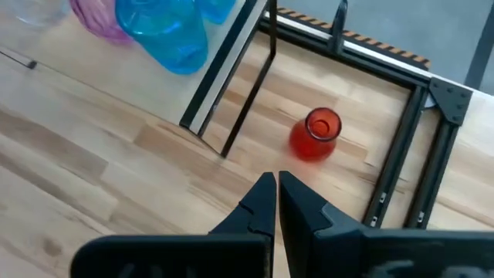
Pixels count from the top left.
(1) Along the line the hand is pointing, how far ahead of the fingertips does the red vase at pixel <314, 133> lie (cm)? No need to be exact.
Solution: 19 centimetres
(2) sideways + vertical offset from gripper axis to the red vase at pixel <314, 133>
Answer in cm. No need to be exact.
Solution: right 6 centimetres / down 5 centimetres
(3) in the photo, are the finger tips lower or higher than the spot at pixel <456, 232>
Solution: higher
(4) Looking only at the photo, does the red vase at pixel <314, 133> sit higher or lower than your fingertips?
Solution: higher
